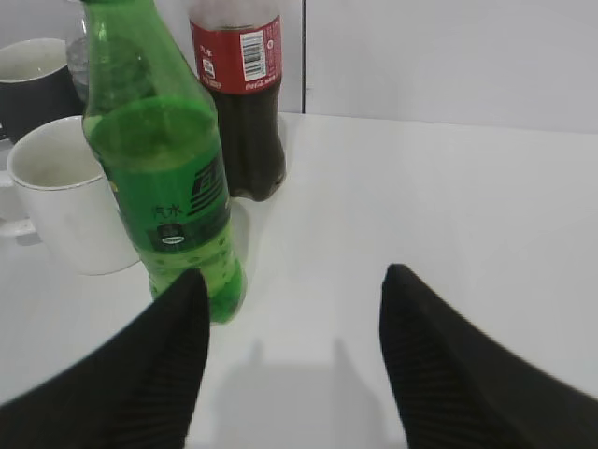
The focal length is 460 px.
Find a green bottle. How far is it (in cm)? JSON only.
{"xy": [150, 121], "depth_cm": 18.6}
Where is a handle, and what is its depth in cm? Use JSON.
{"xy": [20, 228], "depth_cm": 32.4}
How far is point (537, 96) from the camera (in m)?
0.42
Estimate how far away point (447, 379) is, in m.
0.08
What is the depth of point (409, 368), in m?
0.10
